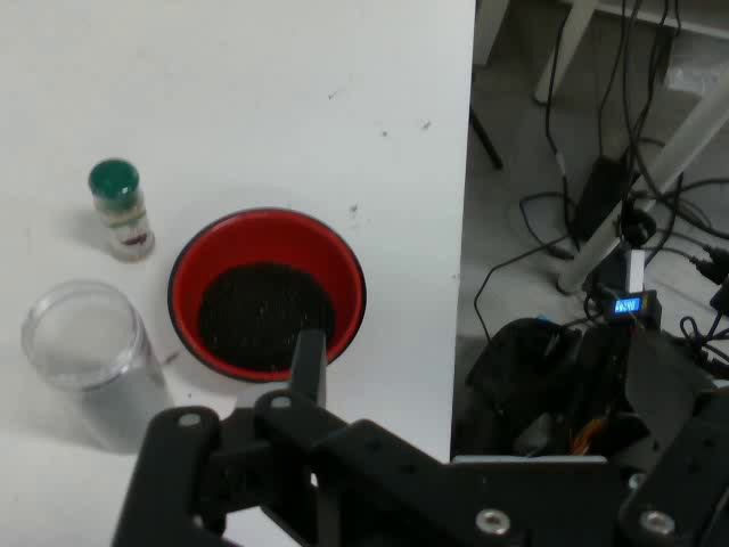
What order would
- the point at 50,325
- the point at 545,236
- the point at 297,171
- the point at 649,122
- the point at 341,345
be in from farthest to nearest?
the point at 649,122 > the point at 545,236 > the point at 297,171 > the point at 341,345 > the point at 50,325

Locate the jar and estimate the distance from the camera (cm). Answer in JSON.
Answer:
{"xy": [91, 366], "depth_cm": 38.5}

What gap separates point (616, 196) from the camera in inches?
51.87

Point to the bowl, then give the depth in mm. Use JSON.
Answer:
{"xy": [344, 270], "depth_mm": 571}

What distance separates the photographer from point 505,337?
3.477ft

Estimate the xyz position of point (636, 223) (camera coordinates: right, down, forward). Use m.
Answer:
(0.316, -0.057, 0.809)

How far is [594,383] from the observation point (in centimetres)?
86.2

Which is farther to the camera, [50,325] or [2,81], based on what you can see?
[2,81]

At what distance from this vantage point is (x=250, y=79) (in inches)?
28.16

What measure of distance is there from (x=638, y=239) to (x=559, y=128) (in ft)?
2.19

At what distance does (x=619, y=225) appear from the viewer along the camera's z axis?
813 mm

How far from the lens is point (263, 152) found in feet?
2.22

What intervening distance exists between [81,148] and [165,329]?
205 millimetres

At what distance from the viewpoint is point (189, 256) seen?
54.8 cm

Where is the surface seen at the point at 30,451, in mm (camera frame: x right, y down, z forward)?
(-252, 135, 523)

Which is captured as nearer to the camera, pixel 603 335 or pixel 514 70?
pixel 603 335

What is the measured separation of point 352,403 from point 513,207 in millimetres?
861

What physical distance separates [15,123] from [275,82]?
0.25 m

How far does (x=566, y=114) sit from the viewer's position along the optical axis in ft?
4.75
